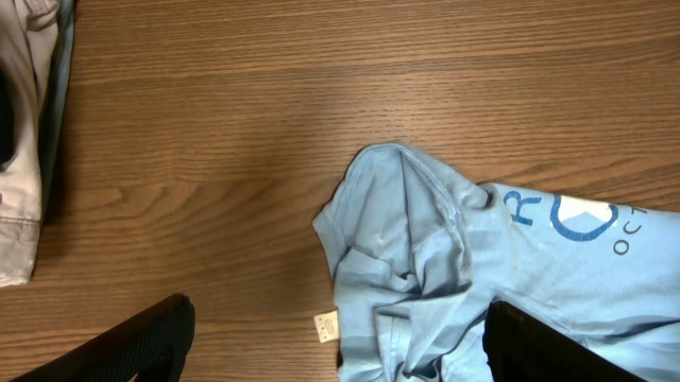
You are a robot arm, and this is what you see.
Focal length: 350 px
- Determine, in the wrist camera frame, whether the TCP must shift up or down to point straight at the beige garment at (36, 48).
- up
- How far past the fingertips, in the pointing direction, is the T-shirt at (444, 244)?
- roughly 163 mm
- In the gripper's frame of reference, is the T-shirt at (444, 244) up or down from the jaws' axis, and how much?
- 90 mm down
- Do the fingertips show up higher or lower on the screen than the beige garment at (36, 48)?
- lower
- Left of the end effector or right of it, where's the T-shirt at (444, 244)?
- right
